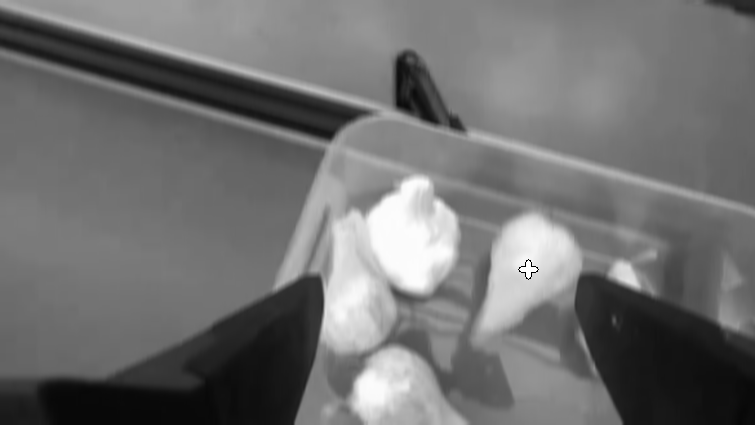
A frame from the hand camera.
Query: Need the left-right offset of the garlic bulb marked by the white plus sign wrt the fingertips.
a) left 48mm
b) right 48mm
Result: b
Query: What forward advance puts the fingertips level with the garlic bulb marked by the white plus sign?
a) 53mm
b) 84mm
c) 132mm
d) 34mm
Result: b
